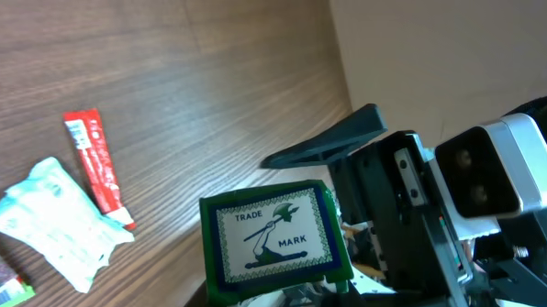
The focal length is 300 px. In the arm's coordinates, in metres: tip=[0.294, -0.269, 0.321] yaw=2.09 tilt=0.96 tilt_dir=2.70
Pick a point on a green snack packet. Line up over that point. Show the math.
Green snack packet: pixel (7, 291)
Going straight down, the gripper lands at: (42, 204)
Offset right in the image ≈ -0.021 m
Offset up in the image ≈ -0.083 m
Image right, in the arm's axes = (cos(yaw), sin(yaw)) = (cos(2.09), sin(2.09)) = (-0.496, 0.868)
Image up, in the arm's axes = (-sin(yaw), cos(yaw)) = (-0.868, -0.496)
Move = offset right × image right + offset up × image up = -0.021 × (-0.496, 0.868) + (-0.083) × (-0.868, -0.496) = (0.082, 0.023) m
Goal = tip + move = (0.294, -0.269) + (0.082, 0.023) = (0.376, -0.246) m
Length of the move = √(0.082² + 0.023²) = 0.085 m
Lined up before the move (within 0.02 m)? 0.085 ≥ 0.02, so no
